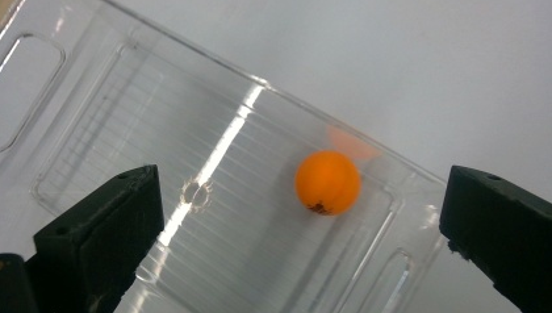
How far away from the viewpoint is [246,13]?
23.3 cm

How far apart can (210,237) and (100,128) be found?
5.22 inches

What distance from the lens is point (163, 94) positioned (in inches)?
9.21

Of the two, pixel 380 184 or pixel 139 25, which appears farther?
pixel 139 25

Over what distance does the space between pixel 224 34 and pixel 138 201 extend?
0.195 m

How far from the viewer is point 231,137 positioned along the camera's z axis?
0.221m

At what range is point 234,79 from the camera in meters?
0.228

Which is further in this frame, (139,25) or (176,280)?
(139,25)

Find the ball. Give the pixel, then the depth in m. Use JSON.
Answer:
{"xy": [327, 182], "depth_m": 0.164}

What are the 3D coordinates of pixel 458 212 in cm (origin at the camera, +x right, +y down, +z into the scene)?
(5.3, 1.6, 8.3)

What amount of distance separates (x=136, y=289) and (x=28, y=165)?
0.482ft

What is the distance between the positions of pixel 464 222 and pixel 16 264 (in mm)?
103

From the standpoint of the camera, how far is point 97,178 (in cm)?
23.5

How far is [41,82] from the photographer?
256 millimetres

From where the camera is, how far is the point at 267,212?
21.1 cm

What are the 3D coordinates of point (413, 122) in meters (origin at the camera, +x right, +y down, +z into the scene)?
(0.099, -0.024, 0.204)

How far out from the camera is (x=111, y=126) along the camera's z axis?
23.8cm

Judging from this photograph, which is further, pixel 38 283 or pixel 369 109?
pixel 369 109
